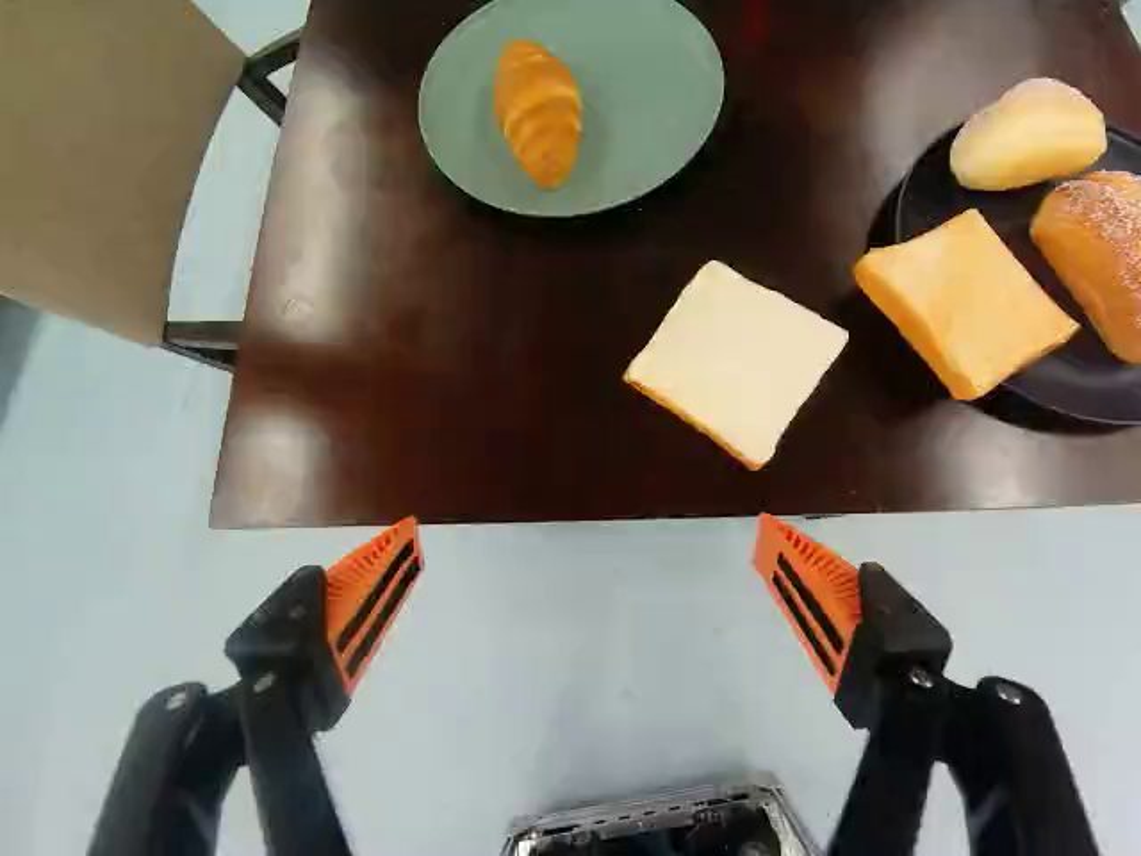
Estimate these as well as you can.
With respect to the croissant at (537, 90), is the smooth yellow bun at (1043, 132) on the right or the left as seen in the photo?
Right
In the camera's frame, what displacement brings the black plate at (1047, 382) to where the smooth yellow bun at (1043, 132) is? Give left/right, up/down and forward/back.
0.1 in left, 6.5 in up and 0.4 in back
Is the croissant at (537, 90) over 1 in wide? (yes/no)
Yes
